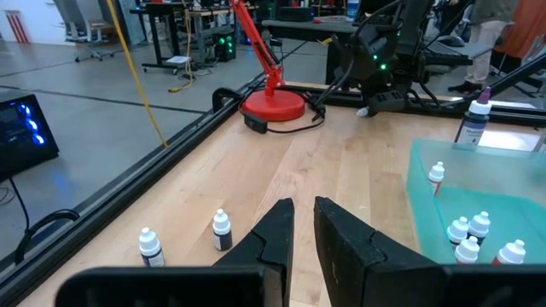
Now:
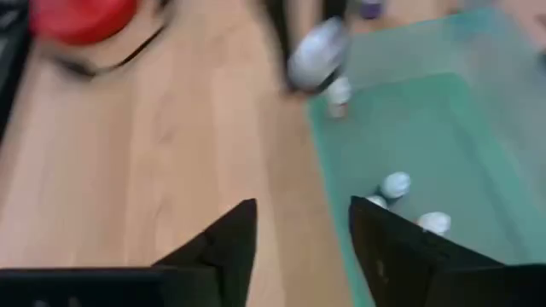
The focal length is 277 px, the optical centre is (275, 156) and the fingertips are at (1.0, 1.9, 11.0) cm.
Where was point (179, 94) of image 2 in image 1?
[318, 154]
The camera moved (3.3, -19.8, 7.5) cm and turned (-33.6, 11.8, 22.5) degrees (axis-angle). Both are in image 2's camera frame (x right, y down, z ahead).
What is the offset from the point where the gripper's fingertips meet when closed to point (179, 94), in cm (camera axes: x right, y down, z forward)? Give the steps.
Match in image 1: (318, 154)
Lens distortion: small
With the camera's turn undone = (318, 154) rotated by (33.6, -11.8, -22.5) degrees = (221, -35)
Disparity in y = -35 − 94 = -129 px
Pixels from centre = -35 − 156 = -191 px
Depth = (focal length × move down − pixels from centre × move ahead) ÷ disparity = (277 × (-19.8) − (-191) × 7.5) ÷ (-129) = (-5484.6 − (-1432.5)) ÷ (-129) = -4052.1 ÷ (-129) = 31.4 cm
Right of the camera = (x − centre x) × depth ÷ focal length = (179 − 275) × 31.4 ÷ 277 = -10.9 cm
Down from the camera = (y − centre y) × depth ÷ focal length = (94 − 156) × 31.4 ÷ 277 = -7.0 cm
From the fingertips = (right, down, depth) − fingertips = (-10.9, -7.0, 31.4) − (1.0, 1.9, 11.0) = (-11.9, -8.9, 20.4) cm
Would closing now pinch that exact spot? no
